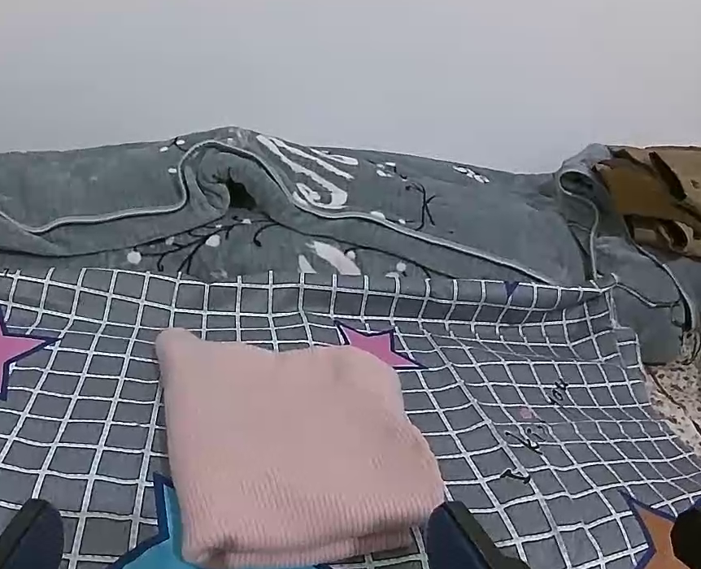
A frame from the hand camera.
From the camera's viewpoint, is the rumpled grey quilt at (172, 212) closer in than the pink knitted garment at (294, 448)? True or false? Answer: false
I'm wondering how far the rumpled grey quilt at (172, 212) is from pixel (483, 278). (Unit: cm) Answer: 45.5 centimeters
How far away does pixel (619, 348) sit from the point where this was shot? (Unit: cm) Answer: 71.5 centimeters
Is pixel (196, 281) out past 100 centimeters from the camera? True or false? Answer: false
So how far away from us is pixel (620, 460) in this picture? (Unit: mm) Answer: 484 millimeters
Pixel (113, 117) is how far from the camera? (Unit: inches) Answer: 37.3 inches
